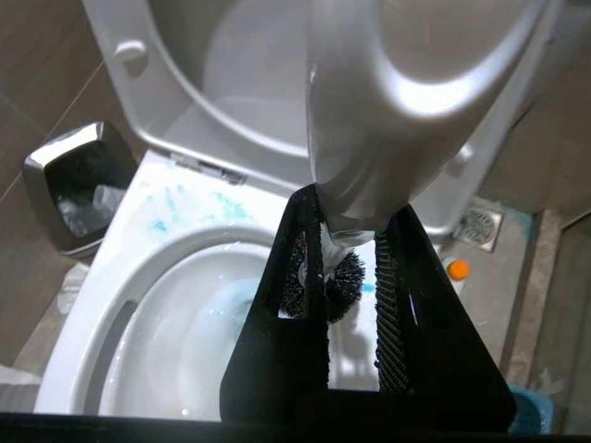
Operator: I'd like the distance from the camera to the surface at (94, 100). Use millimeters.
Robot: Close to 838 millimeters.
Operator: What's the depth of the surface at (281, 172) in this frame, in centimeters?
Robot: Maybe 47.4 centimeters.
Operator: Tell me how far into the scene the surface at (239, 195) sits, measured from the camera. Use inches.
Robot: Maybe 21.1 inches.
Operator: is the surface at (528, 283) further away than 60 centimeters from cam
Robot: yes
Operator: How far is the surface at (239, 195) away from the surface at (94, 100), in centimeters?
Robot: The distance is about 50.3 centimeters.
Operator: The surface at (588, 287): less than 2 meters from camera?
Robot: yes
